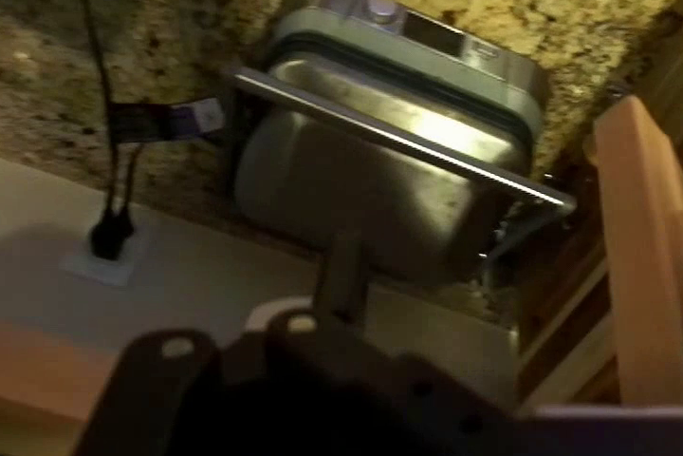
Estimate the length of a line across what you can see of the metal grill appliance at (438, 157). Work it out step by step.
Physical size ~ 31.8 cm
Edges: (236, 75), (570, 211)
Apparent size = sqrt((570 - 236)**2 + (211 - 75)**2) = 361 px
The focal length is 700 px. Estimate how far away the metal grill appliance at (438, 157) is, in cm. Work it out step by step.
Depth = focal length * physical size / apparent size = 700 * 31.8 / 361 = 61.7 cm
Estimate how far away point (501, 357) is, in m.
0.883
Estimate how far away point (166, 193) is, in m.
0.861
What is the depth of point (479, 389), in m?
0.834
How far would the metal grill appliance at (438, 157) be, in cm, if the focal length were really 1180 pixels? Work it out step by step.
Depth = focal length * physical size / apparent size = 1180 * 31.8 / 361 = 103.9 cm
